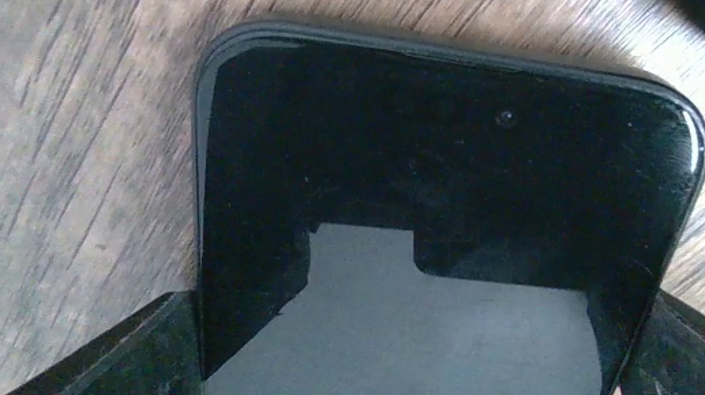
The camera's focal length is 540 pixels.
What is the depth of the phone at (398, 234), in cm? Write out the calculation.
True size ~ 7.3 cm
Opposite edges: (198, 234), (678, 234)
Apparent size = 678 - 198 = 480 px
Depth = focal length * true size / apparent size = 540 * 7.3 / 480 = 8.2 cm
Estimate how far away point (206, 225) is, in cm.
8.1
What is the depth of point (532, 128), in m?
0.07
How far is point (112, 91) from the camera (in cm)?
8.2
